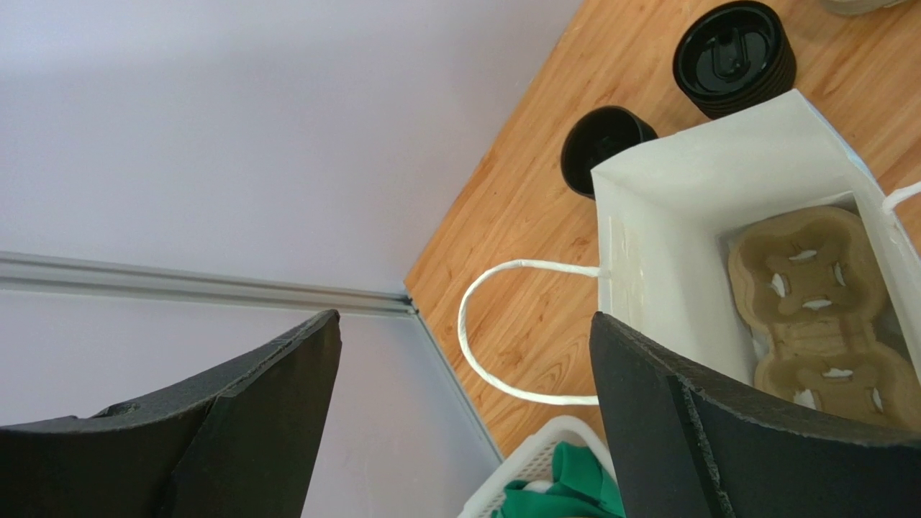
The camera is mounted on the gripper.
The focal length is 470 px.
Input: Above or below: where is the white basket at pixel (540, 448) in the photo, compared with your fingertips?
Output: below
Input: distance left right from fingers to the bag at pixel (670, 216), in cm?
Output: right: 16.0 cm
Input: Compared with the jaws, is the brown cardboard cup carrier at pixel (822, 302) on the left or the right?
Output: right
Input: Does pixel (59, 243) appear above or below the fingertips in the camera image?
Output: above
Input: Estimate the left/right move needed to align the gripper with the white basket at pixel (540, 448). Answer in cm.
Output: right: 7.7 cm
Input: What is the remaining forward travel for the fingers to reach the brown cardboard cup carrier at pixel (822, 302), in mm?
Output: ~157 mm
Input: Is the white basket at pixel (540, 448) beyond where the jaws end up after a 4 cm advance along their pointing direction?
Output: yep
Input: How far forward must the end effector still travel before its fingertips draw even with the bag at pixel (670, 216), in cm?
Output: ~18.4 cm
